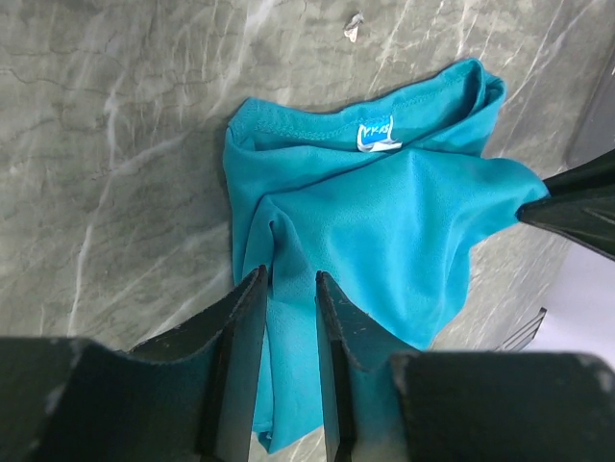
For alignment with the fabric at (387, 220), is a rightward move of the end effector required?
yes

How far must I push the gripper forward so the fingertips line up with the fabric at (387, 220)?
about 4.7 cm

